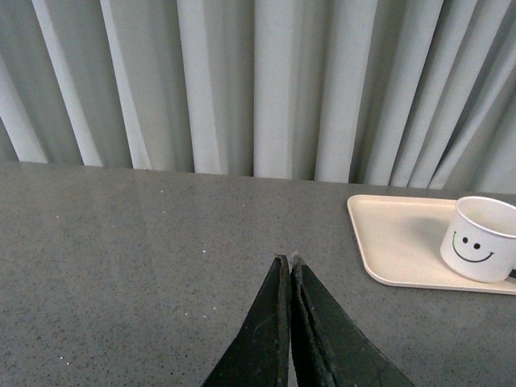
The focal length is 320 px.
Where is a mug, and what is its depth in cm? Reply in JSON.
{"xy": [479, 242], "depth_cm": 39.4}
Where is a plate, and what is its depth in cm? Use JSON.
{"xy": [400, 231], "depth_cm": 52.0}
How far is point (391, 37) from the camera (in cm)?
53.3
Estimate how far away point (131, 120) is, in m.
0.63
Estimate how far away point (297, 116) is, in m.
0.62
